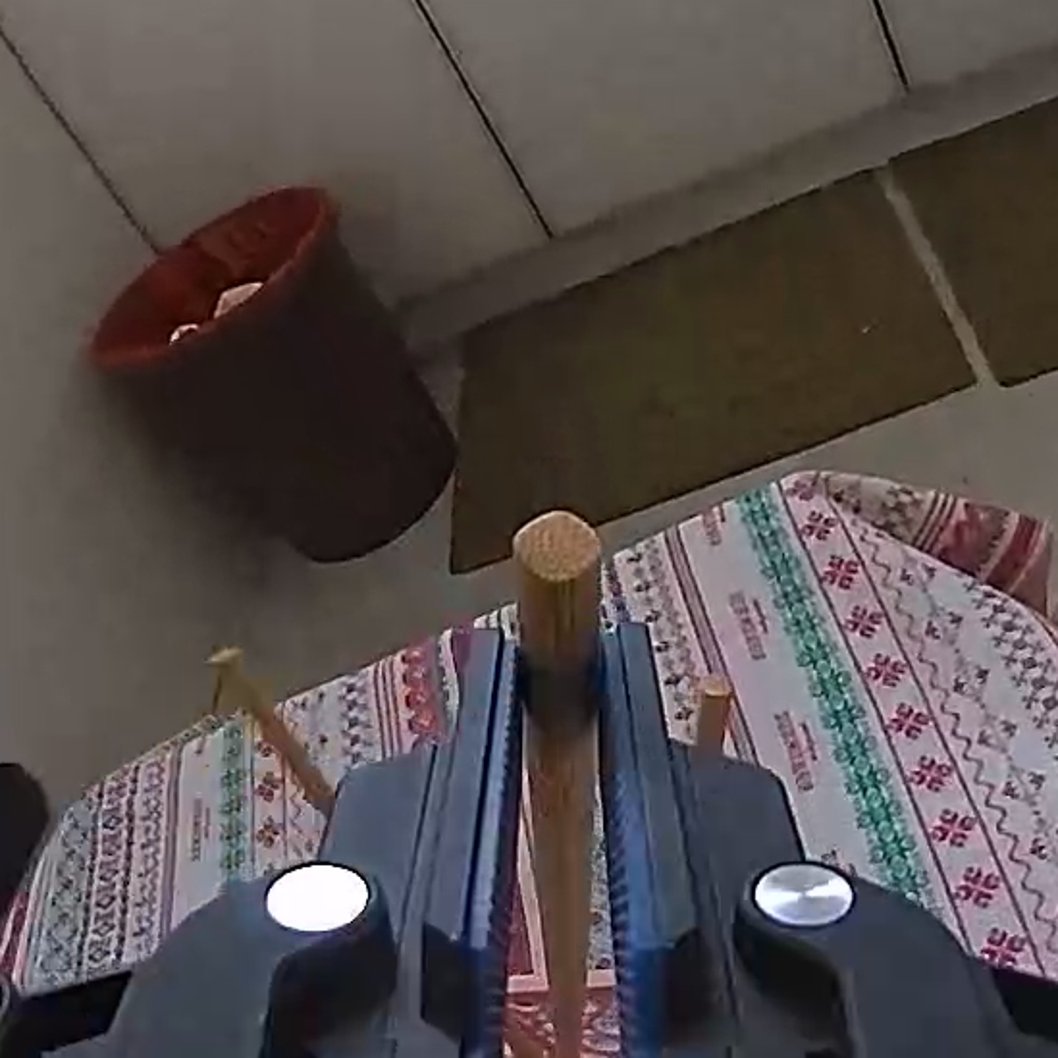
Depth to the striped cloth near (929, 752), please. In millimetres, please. 448
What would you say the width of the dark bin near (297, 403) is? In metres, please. 0.245
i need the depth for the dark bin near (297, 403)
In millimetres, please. 1052
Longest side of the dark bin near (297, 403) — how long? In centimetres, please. 36.8
